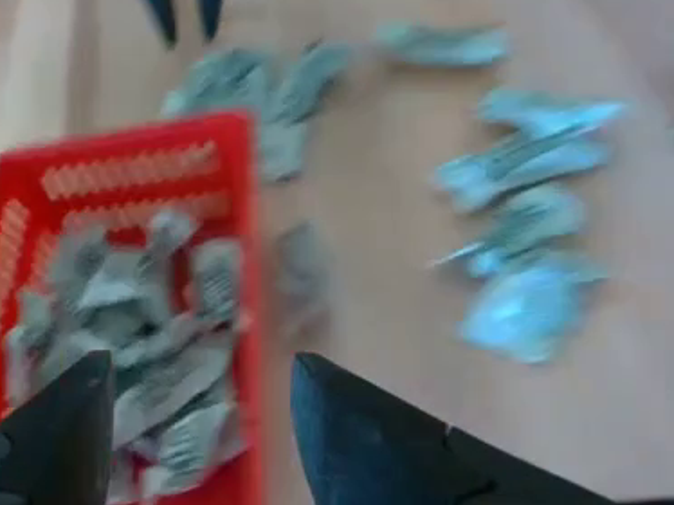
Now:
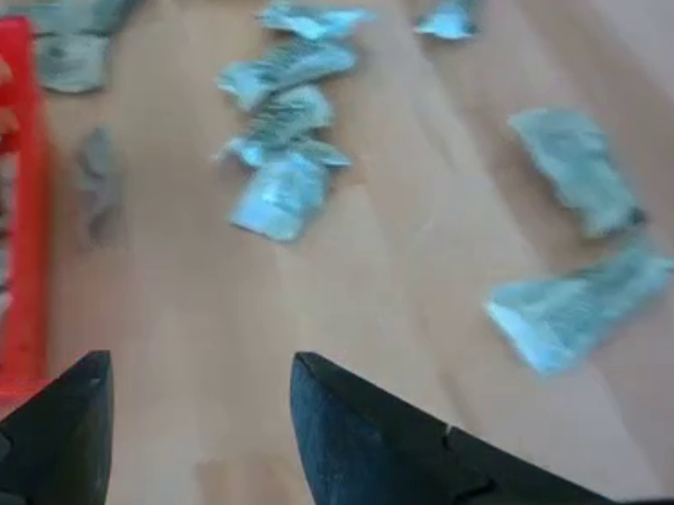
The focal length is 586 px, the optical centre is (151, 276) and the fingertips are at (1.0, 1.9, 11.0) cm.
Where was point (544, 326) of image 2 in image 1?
out of view
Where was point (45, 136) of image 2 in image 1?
[258, 231]
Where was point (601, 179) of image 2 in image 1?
out of view
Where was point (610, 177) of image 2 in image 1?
out of view
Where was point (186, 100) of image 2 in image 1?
[395, 194]
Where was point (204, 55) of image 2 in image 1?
[412, 146]
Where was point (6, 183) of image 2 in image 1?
[204, 276]
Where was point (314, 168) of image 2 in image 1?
[566, 281]
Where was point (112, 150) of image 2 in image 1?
[317, 247]
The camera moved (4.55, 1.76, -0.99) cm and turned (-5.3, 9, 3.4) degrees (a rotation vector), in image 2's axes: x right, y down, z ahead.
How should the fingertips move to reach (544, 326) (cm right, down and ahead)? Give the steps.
Match in image 1: out of view, so can't triangulate
Depth ≈ 18.5 cm
Right of the camera ≈ 12.6 cm
Down from the camera ≈ 1.6 cm
Offset = (right, down, depth) - fingertips = (12.6, 1.6, 18.5) - (1.0, 1.9, 11.0) = (11.6, -0.3, 7.5) cm
Between the fingers? no
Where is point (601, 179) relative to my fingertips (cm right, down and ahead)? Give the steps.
Match in image 1: out of view, so can't triangulate
Depth ≈ 20.2 cm
Right of the camera ≈ 15.7 cm
Down from the camera ≈ -3.4 cm
Offset = (right, down, depth) - fingertips = (15.7, -3.4, 20.2) - (1.0, 1.9, 11.0) = (14.7, -5.3, 9.2) cm
Between the fingers? no
